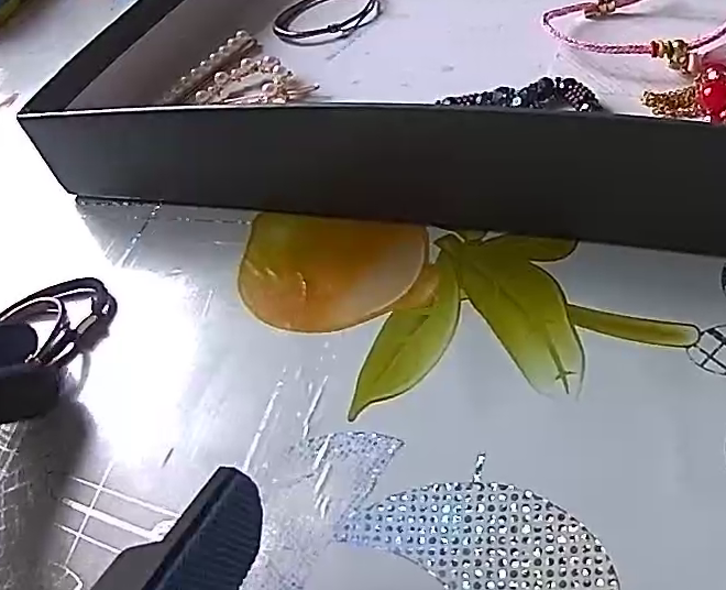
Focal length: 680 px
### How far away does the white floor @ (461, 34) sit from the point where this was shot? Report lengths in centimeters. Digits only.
25.0

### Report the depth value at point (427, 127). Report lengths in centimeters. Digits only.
15.8

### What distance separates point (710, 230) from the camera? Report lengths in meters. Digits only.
0.149

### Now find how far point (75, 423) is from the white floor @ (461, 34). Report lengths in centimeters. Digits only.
19.5

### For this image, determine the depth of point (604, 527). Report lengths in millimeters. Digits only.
122

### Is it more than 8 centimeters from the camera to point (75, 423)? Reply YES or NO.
YES

